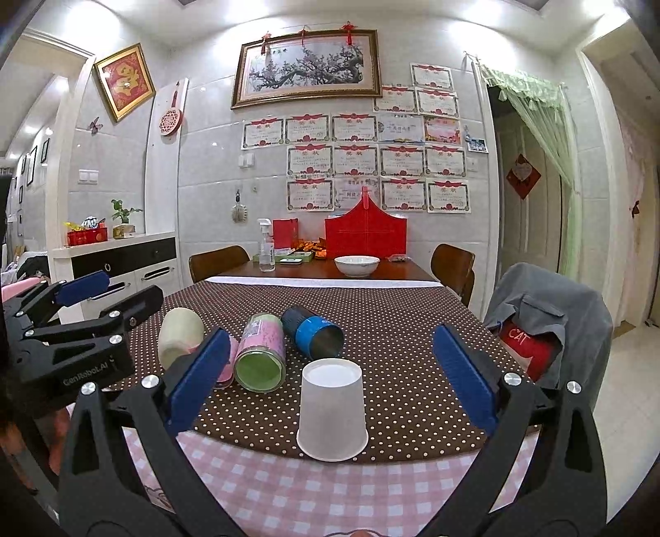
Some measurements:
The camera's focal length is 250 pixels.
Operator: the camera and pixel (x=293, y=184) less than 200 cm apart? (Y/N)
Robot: Y
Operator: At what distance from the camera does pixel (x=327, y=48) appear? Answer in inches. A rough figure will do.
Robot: 51 in
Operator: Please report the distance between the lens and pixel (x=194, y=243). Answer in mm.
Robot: 1596 mm
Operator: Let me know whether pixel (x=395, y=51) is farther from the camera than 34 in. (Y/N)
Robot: Y
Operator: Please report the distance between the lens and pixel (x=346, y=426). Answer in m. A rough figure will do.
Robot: 0.19 m
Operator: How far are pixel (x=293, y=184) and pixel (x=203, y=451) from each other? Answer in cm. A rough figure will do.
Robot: 144 cm
